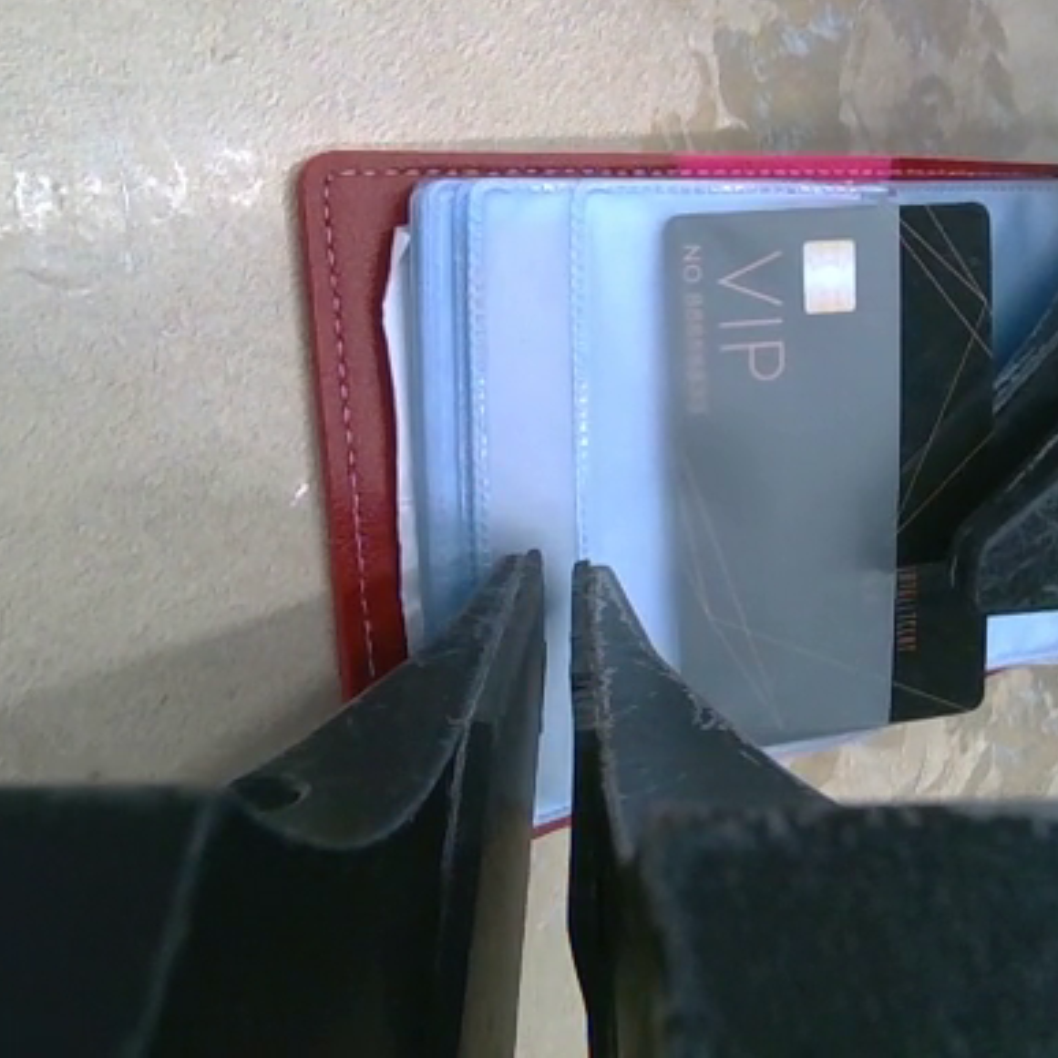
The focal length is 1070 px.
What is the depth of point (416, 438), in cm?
14.5
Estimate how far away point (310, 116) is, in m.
0.14
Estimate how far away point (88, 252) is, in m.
0.12
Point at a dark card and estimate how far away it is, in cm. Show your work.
Pixel: (832, 367)
Opposite edges: (826, 210), (842, 731)
Span in the image = √((842 - 826)² + (731 - 210)²) = 521 px
Real span ≈ 8.4 cm
Distance from the camera = focal length × real span / span in the image = 1070 × 8.4 / 521 = 17.3 cm
